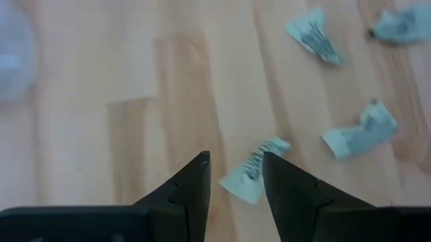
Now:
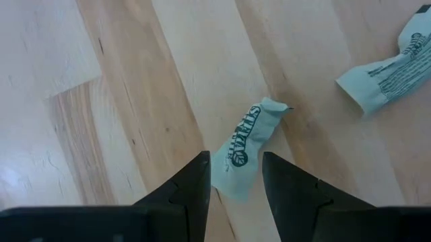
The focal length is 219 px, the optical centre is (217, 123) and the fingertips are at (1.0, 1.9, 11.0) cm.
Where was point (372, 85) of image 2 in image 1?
[342, 141]
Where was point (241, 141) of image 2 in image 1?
[256, 162]
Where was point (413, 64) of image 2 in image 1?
[367, 134]
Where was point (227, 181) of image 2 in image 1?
[243, 190]
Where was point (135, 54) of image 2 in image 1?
[188, 87]
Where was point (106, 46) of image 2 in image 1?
[166, 74]
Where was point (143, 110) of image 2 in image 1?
[185, 129]
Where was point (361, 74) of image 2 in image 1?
[337, 133]
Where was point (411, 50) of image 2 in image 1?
[366, 124]
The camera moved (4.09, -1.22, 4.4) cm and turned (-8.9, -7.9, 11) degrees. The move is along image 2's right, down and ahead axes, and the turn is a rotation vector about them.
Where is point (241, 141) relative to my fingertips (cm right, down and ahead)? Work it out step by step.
Same point in image 1: (256, 162)
Lens distortion: small
Without the rotation = (256, 162) rotated by (8.9, 7.9, -11) degrees = (291, 117)
Disparity in x = 291 - 241 = 50 px
Pixels from centre = 291 - 217 = 74 px
Depth = (focal length · move right - pixels from centre · move ahead) / disparity = (219 · 4.09 - 74 · 4.4) / 50 = (895.71 - 325.6) / 50 = 570.11 / 50 = 11.4 cm
Right of the camera = (x - centre x) · depth / focal length = (241 - 217) · 11.4 / 219 = 1.2 cm
Down from the camera = (y - centre y) · depth / focal length = (141 - 123) · 11.4 / 219 = 0.9 cm
Offset = (right, down, depth) - fingertips = (1.2, 0.9, 11.4) - (1.0, 1.9, 11.0) = (0.2, -1.0, 0.4) cm
Between the fingers? maybe
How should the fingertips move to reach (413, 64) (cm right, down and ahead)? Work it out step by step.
Same point in image 1: (367, 134)
Lens distortion: small
Without the rotation = (367, 134) rotated by (8.9, 7.9, -11) degrees = (415, 63)
Disparity in x = 415 - 413 = 2 px, too small to triangulate
Depth ≈ 10.2 cm
Right of the camera ≈ 9.3 cm
Down from the camera ≈ -2.8 cm
Offset = (right, down, depth) - fingertips = (9.3, -2.8, 10.2) - (1.0, 1.9, 11.0) = (8.3, -4.7, -0.8) cm
Between the fingers? no
